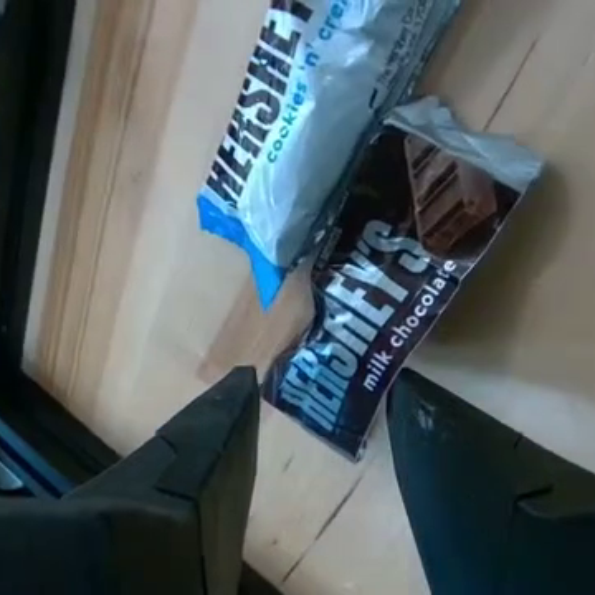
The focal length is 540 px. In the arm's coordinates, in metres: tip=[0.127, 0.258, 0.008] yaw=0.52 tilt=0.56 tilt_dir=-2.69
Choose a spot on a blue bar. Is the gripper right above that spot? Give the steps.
Blue bar: pixel (303, 118)
Going straight down, the gripper lands at: (345, 380)
Gap right in the image ≈ -0.008 m
Gap up in the image ≈ 0.054 m
Image right, in the arm's axes = (cos(yaw), sin(yaw)) = (cos(0.52), sin(0.52)) = (0.868, 0.497)
Image up, in the arm's axes = (-sin(yaw), cos(yaw)) = (-0.497, 0.868)
Move = gap right · image right + gap up · image up = -0.008 · (0.868, 0.497) + 0.054 · (-0.497, 0.868) = (-0.034, 0.043) m
Goal = tip + move = (0.127, 0.258) + (-0.034, 0.043) = (0.093, 0.301) m
Distance to move = √((-0.034)² + 0.043²) = 0.055 m
Lined up (within 0.02 m)? 0.055 ≥ 0.02, so no
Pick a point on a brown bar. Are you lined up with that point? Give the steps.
Brown bar: pixel (397, 298)
Going straight down, the gripper lands at: (345, 380)
Gap right in the image ≈ 0.011 m
Gap up in the image ≈ 0.020 m
Image right, in the arm's axes = (cos(yaw), sin(yaw)) = (cos(0.52), sin(0.52)) = (0.868, 0.497)
Image up, in the arm's axes = (-sin(yaw), cos(yaw)) = (-0.497, 0.868)
Move = gap right · image right + gap up · image up = 0.011 · (0.868, 0.497) + 0.020 · (-0.497, 0.868) = (0.000, 0.023) m
Goal = tip + move = (0.127, 0.258) + (0.000, 0.023) = (0.127, 0.281) m
Distance to move = √(0.000² + 0.023²) = 0.023 m
Lined up (within 0.02 m)? 0.023 ≥ 0.02, so no
